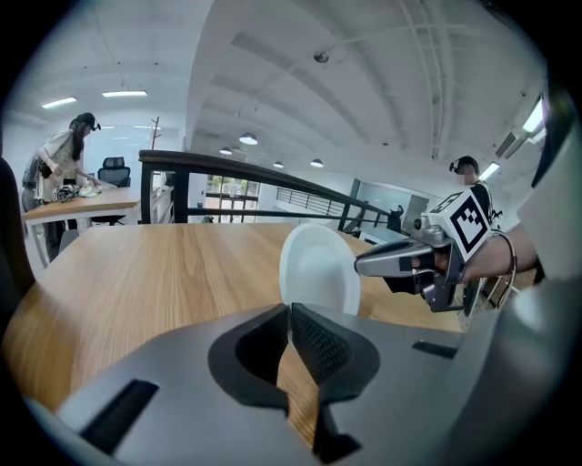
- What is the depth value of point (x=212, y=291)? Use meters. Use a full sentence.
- The camera sees point (x=212, y=291) at a depth of 0.20 metres.
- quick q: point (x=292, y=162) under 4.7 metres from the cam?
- Nope.
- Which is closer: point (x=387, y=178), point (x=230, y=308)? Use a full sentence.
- Comparing point (x=387, y=178) and point (x=230, y=308), the smaller distance from the camera belongs to point (x=230, y=308).
